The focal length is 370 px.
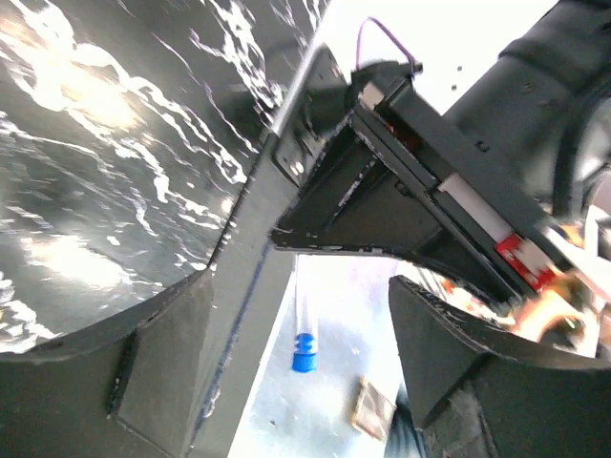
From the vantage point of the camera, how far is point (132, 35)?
291mm

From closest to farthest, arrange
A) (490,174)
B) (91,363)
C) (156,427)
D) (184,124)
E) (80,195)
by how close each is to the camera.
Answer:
1. (91,363)
2. (156,427)
3. (490,174)
4. (80,195)
5. (184,124)

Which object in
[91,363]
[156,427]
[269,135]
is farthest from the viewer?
[269,135]

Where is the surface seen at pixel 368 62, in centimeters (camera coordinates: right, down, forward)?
(10.4, -28.4, 61.8)

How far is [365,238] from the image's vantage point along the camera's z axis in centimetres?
16.6

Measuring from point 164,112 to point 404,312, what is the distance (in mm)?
277

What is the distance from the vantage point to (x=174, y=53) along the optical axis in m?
0.32

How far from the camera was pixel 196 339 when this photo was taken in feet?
0.41

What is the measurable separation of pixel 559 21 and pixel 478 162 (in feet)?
0.20

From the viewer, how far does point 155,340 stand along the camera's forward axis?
0.09 m

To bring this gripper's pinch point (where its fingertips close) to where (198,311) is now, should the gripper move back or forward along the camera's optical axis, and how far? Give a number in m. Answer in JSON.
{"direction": "back", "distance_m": 0.021}

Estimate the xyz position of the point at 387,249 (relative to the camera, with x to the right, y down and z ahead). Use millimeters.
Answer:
(34, 7, 157)

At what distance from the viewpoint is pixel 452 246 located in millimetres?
135

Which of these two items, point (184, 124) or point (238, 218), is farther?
point (238, 218)

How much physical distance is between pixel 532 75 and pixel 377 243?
85 mm

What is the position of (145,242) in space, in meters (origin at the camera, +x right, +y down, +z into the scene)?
(-0.134, 0.009, 0.307)

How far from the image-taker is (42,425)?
56mm

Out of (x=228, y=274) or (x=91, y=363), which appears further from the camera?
(x=228, y=274)

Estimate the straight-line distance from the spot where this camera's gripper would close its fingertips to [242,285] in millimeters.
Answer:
260

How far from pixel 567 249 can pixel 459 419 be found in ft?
0.22

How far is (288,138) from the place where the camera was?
1.457 ft

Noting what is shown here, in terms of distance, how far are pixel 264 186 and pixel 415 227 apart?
293 mm

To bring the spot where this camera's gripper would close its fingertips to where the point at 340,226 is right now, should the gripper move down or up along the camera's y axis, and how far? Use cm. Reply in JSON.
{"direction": "up", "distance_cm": 2.2}

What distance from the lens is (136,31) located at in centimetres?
29.3

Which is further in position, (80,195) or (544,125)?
(80,195)

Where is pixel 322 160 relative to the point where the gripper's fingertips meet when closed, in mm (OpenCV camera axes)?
(9, -53, 24)

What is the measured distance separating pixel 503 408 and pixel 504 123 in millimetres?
105
